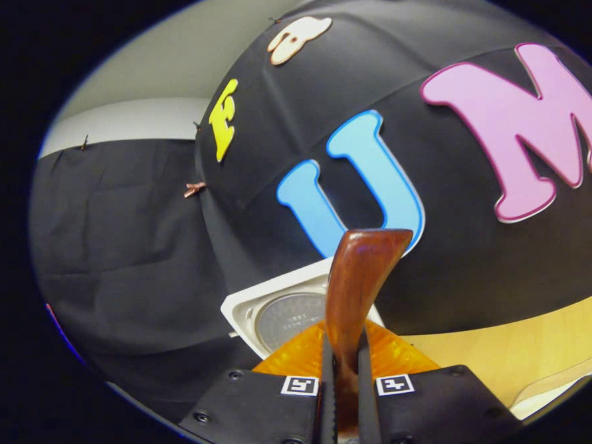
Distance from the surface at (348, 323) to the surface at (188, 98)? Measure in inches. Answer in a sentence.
The segment joining the surface at (188, 98) and the surface at (348, 323) has a length of 106.9 inches.
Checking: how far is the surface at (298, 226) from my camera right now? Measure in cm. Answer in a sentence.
From where the picture was taken, the surface at (298, 226) is about 52.7 centimetres away.
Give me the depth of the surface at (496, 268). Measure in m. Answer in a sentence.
The range from the camera to the surface at (496, 268) is 0.257 metres.
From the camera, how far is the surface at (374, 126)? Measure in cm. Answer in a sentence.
The camera is separated from the surface at (374, 126) by 33.0 centimetres.
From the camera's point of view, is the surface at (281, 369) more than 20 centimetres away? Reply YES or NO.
NO
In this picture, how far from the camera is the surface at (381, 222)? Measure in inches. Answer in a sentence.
The surface at (381, 222) appears at a camera distance of 14.7 inches.
